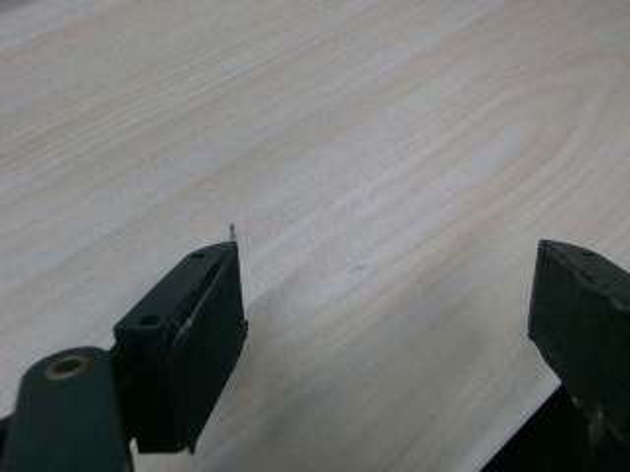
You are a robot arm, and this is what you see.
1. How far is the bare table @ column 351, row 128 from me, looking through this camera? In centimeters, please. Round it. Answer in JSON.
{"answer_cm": 14}
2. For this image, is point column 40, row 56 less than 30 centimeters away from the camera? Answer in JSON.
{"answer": true}
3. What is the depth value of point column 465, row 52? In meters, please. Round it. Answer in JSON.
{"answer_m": 0.15}
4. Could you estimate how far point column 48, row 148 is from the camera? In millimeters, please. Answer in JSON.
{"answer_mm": 137}
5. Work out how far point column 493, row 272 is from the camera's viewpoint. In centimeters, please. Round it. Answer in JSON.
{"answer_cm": 12}
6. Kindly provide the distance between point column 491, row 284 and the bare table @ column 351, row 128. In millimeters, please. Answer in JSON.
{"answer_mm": 66}
